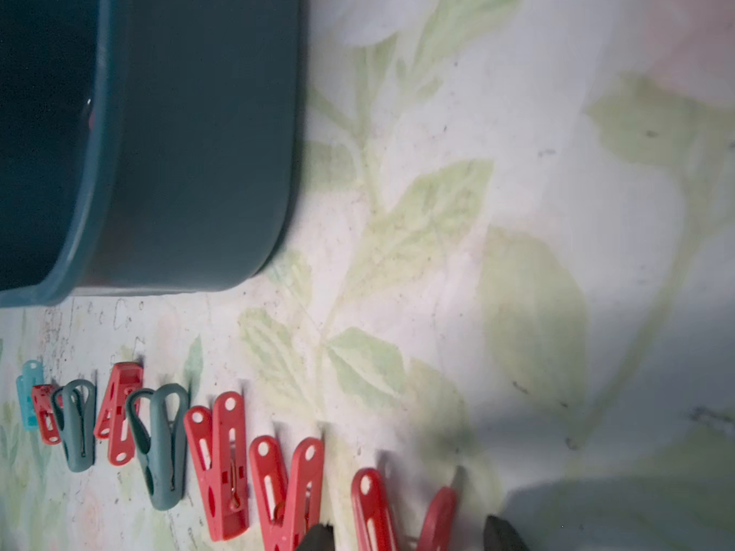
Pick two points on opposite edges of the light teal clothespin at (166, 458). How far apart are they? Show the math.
Physical span ≈ 5.5 cm
Edge pixels: (154, 390), (174, 504)
Apparent span = √((174 - 154)² + (504 - 390)²) = 116 px
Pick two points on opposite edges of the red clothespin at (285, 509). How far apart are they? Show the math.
Physical span ≈ 2.3 cm
Edge pixels: (257, 509), (319, 509)
Apparent span = 319 - 257 = 62 px
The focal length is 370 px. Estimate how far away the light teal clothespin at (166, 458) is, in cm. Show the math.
Depth = focal length × physical span / apparent span = 370 × 5.5 / 116 = 17.5 cm
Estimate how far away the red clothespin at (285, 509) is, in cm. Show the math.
Depth = focal length × physical span / apparent span = 370 × 2.3 / 62 = 13.7 cm
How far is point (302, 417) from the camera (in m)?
0.14
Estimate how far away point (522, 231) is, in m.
0.10
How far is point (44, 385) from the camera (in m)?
0.31
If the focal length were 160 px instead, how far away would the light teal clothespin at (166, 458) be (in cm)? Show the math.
Depth = focal length × physical span / apparent span = 160 × 5.5 / 116 = 7.6 cm
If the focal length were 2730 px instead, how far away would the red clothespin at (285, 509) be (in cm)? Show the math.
Depth = focal length × physical span / apparent span = 2730 × 2.3 / 62 = 101.3 cm
